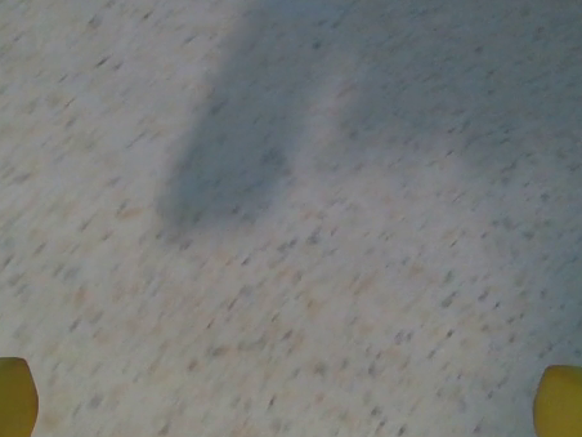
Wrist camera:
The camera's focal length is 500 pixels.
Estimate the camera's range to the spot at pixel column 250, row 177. About 8 inches from the camera.
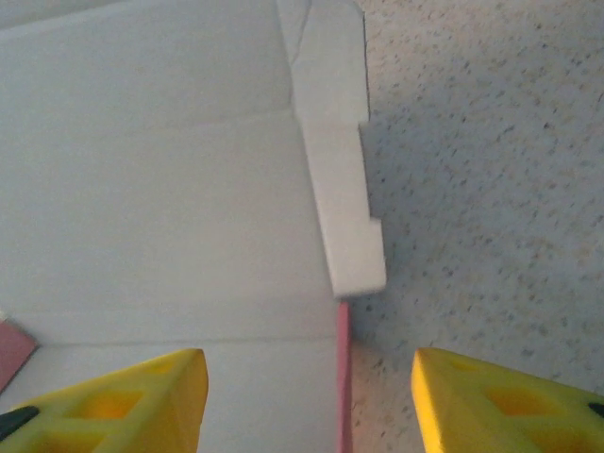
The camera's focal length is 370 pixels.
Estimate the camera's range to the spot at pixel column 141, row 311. About 8 inches from the camera.
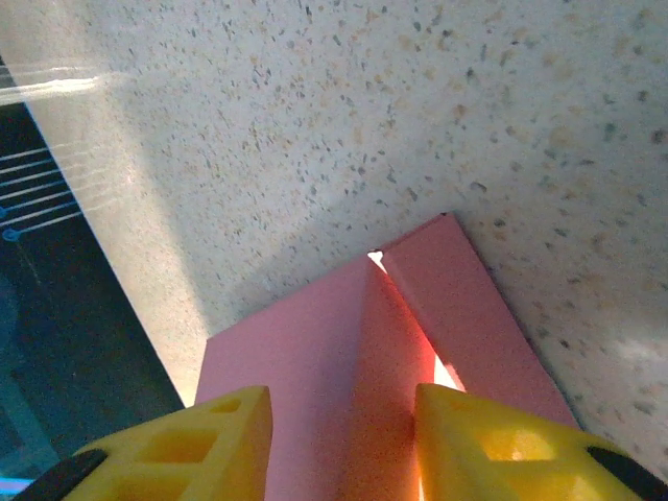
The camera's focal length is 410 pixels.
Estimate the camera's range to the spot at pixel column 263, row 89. About 6 inches from the camera.
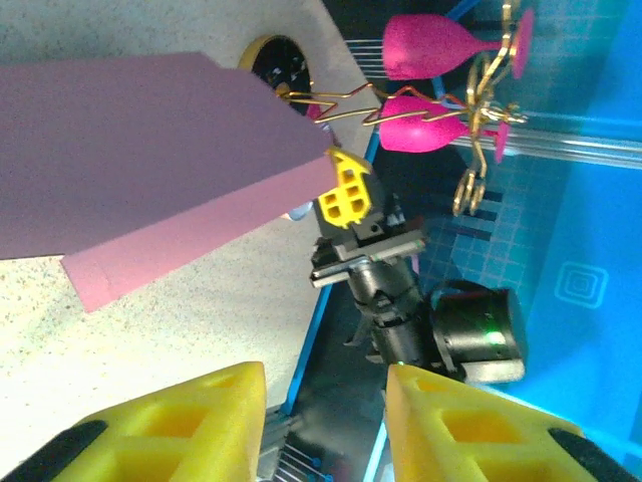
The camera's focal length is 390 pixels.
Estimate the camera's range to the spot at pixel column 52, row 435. About 16 inches from the camera.
